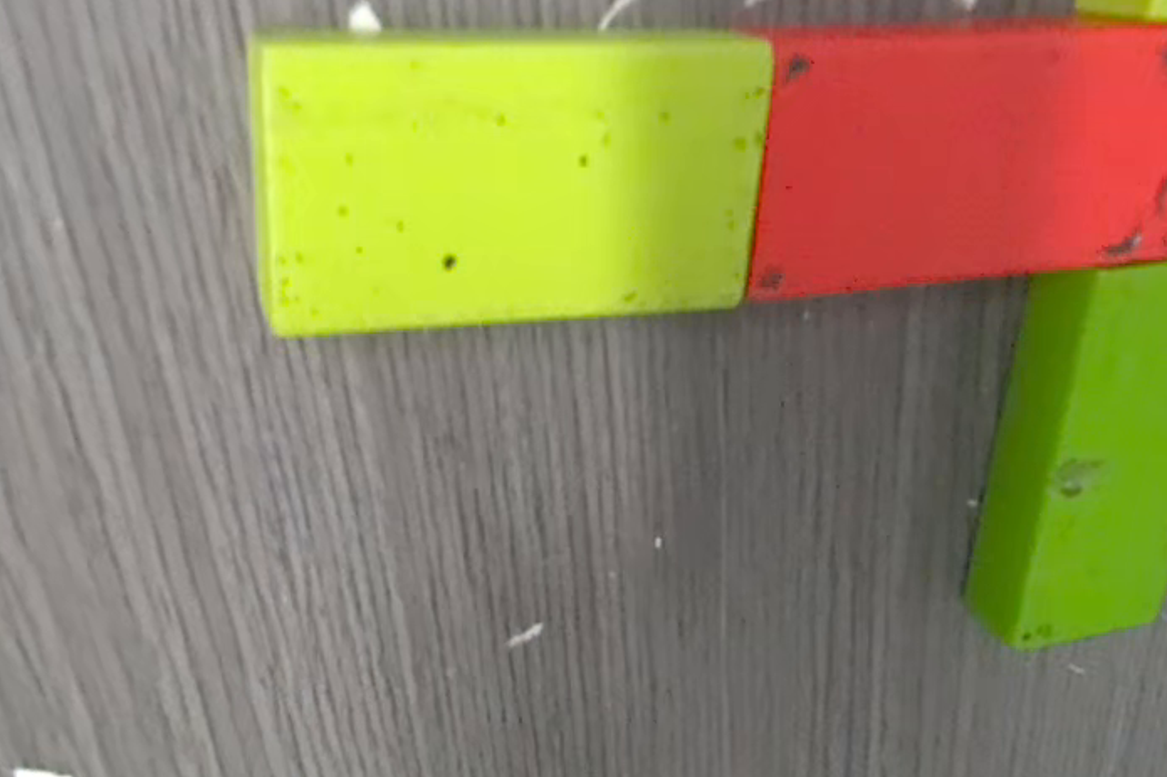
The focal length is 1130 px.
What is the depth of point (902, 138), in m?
0.14
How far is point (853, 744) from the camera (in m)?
0.20
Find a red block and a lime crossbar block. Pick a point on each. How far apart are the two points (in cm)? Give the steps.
Red block: pixel (1015, 148), depth ≈ 14.6 cm
Lime crossbar block: pixel (534, 177), depth ≈ 13.0 cm
Difference across the image ≈ 6.4 cm
Depth difference = 14.6 − 13.0 = 1.6 cm
Total distance = √(difference across the image² + depth difference²) = √(6.4² + 1.6²) = 6.6 cm
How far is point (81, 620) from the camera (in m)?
0.15
